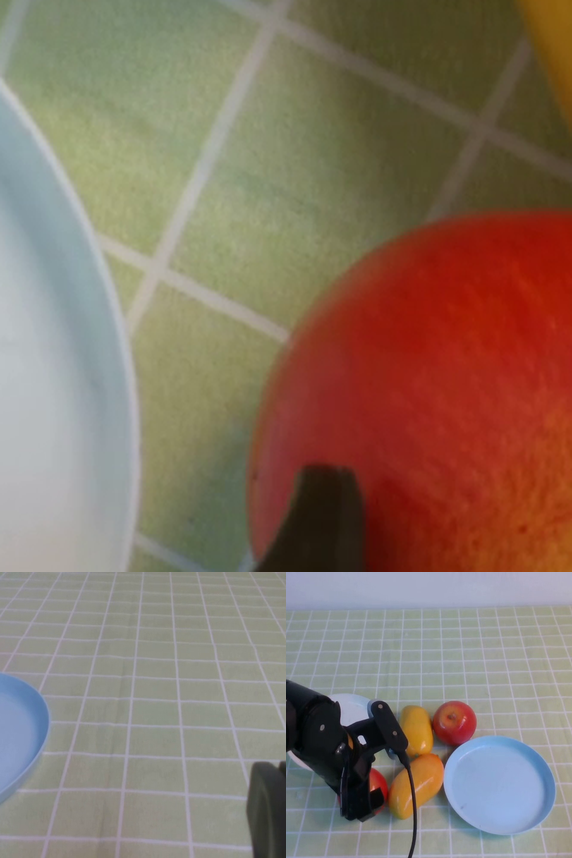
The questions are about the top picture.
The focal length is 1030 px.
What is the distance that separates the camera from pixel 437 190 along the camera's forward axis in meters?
0.181

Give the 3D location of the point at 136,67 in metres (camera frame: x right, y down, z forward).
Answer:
(-0.026, -0.038, 0.184)

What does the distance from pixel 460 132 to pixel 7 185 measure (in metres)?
0.079

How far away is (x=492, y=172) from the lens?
0.179 m

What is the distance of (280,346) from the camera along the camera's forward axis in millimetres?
187

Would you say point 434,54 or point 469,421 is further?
point 434,54

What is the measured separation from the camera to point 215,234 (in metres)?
0.187

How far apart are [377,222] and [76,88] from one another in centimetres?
5.8

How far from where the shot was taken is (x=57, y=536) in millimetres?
193

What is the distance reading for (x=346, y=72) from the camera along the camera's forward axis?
18.0 centimetres

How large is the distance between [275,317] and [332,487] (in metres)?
0.086

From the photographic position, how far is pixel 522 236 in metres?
0.130

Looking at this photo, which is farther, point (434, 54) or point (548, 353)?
point (434, 54)

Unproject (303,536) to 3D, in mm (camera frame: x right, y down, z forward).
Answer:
(2, 22, 91)

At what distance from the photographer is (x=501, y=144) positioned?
7.03 inches

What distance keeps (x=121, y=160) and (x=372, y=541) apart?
9.5 centimetres

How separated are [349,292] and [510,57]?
6.2 centimetres

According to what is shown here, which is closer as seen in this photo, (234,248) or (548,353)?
(548,353)

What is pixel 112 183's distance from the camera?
0.615ft

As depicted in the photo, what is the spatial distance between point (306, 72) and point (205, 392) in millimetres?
60

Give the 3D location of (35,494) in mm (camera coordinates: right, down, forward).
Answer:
(-47, 39, 194)
